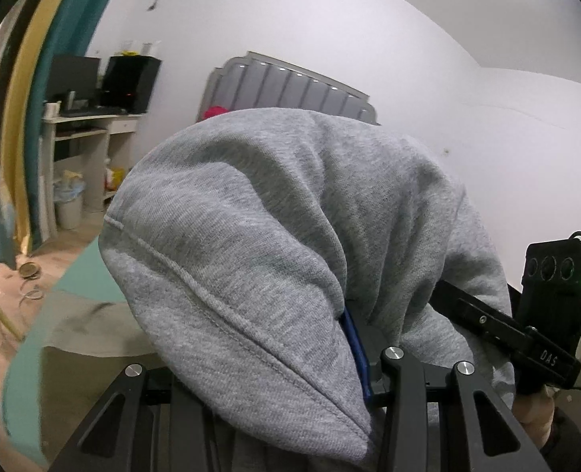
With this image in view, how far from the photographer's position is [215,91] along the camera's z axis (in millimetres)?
1542

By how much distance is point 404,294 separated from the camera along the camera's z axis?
0.101 m

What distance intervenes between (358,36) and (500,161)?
5.581 ft

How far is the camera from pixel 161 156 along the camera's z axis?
0.092 m

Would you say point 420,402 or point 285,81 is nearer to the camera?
point 420,402

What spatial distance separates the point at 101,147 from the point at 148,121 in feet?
1.634

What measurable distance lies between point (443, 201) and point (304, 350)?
0.355 ft

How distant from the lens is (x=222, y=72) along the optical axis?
1.479 m

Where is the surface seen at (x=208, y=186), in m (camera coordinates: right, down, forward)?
(-0.028, -0.017, 0.080)

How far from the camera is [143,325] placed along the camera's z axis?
0.066m

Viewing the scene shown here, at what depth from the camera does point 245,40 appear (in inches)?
55.16

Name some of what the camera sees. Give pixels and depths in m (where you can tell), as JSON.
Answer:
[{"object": "desk", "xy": [82, 140]}, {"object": "olive garment", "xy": [86, 332]}, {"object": "large grey sweatshirt", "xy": [270, 252], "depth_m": 0.073}]

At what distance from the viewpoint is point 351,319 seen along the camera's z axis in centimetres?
9.4

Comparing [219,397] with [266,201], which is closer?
[219,397]

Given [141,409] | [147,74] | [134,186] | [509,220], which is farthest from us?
[509,220]

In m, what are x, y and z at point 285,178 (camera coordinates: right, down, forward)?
(-0.002, -0.020, 0.085)

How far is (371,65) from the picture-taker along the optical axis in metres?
1.635

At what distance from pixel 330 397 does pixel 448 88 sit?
282.5 centimetres
